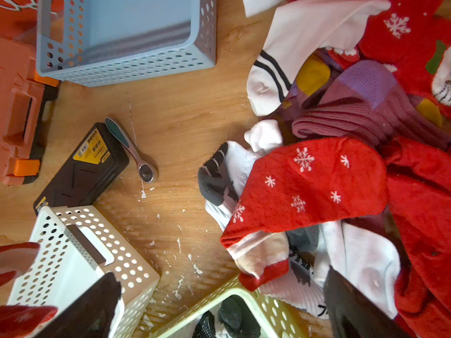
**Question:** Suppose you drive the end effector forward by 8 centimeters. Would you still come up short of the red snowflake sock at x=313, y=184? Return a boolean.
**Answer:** True

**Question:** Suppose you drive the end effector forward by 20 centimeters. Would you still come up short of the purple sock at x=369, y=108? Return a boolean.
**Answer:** False

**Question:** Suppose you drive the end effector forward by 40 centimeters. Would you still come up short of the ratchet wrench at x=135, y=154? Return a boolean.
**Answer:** False

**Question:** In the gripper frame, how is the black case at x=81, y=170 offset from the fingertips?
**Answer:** Left 0.259 meters, then down 0.100 meters, then forward 0.278 meters

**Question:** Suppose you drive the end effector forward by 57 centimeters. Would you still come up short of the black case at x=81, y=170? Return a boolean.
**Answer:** False

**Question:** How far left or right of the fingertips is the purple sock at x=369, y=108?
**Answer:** Right 0.134 meters

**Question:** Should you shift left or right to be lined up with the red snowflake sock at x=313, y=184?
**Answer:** Right

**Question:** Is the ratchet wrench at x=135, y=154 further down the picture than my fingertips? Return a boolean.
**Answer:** False

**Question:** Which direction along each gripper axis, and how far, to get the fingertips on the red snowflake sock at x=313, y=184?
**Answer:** Right 0.086 meters, then down 0.021 meters, then forward 0.112 meters

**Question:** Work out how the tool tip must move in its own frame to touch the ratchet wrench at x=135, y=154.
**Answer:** Left 0.150 meters, then down 0.064 meters, then forward 0.266 meters

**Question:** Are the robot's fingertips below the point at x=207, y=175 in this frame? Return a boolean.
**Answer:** True

